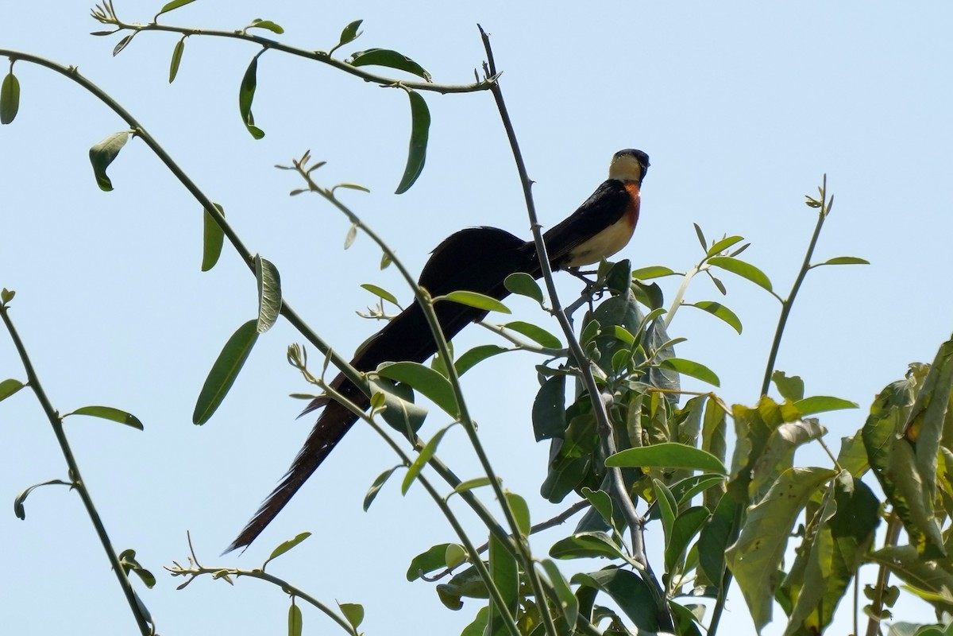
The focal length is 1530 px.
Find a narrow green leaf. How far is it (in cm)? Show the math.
Location: (667, 458)
Opposite edges: (607, 457), (720, 460)
Size in the image = √((720 - 607)² + (460 - 457)²) = 113 px
Physical size ≈ 6.6 cm
Depth = focal length · physical size / size in the image = 1530 · 6.6 / 113 = 89.4 cm
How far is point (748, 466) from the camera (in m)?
0.855
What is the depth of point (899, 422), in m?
0.844
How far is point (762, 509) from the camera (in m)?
0.838
